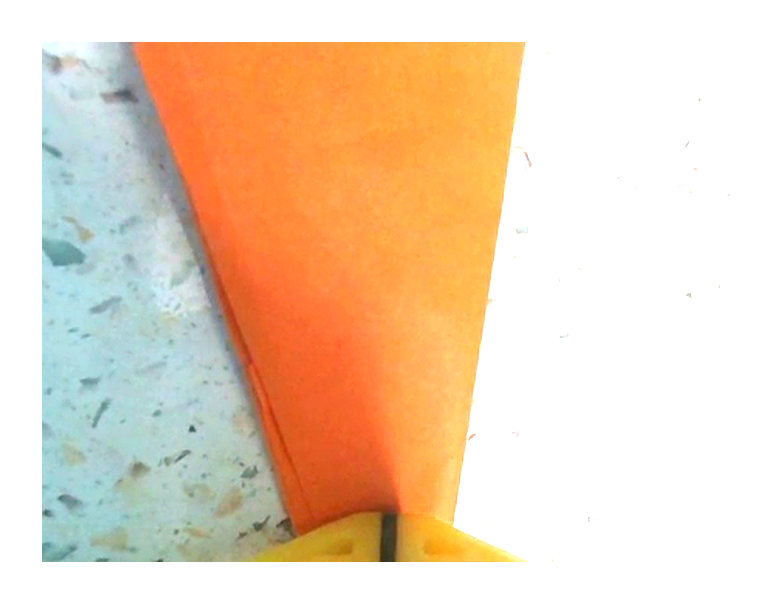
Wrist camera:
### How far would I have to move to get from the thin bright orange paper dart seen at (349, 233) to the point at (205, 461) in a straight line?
~0.035 meters

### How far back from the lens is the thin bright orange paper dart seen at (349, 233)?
~0.076 meters

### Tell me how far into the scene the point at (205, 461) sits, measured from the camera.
~0.077 meters

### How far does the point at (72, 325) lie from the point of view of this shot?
~0.066 meters

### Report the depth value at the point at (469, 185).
~0.084 meters

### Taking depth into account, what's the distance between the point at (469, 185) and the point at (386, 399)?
~0.032 meters

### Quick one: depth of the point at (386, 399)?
~0.084 meters

